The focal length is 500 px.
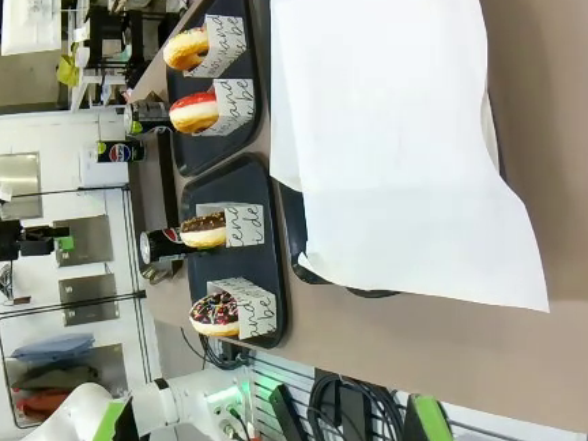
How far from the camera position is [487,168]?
30.1cm

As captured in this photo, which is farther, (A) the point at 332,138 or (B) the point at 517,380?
(A) the point at 332,138

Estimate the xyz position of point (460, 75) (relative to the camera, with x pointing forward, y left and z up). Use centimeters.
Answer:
(31.0, -11.1, 9.7)

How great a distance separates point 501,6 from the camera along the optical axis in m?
0.315

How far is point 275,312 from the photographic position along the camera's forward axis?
59.3 centimetres

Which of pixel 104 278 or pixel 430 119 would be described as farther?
pixel 104 278

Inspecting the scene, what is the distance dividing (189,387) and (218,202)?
0.437 metres

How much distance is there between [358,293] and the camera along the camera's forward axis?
48.1 centimetres

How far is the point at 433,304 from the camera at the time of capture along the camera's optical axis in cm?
40.7

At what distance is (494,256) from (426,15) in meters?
0.173

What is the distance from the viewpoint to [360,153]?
0.414 meters

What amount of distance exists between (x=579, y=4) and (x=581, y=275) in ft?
0.575

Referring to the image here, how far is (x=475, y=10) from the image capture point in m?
0.293

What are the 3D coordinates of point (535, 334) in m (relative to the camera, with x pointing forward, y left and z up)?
(0.320, -0.174, -0.076)

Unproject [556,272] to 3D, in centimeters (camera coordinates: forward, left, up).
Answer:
(30.3, -17.7, -3.1)

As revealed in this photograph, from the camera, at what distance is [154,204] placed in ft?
3.003

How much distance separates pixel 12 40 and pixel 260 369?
196.0 cm

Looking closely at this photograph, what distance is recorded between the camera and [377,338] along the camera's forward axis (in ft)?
1.549

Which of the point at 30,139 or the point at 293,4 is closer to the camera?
the point at 293,4

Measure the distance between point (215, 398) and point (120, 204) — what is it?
213.5cm

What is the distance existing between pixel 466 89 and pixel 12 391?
3117 millimetres

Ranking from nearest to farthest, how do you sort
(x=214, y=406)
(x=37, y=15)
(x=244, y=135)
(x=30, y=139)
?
(x=244, y=135)
(x=214, y=406)
(x=37, y=15)
(x=30, y=139)

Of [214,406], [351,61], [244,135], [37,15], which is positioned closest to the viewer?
[351,61]
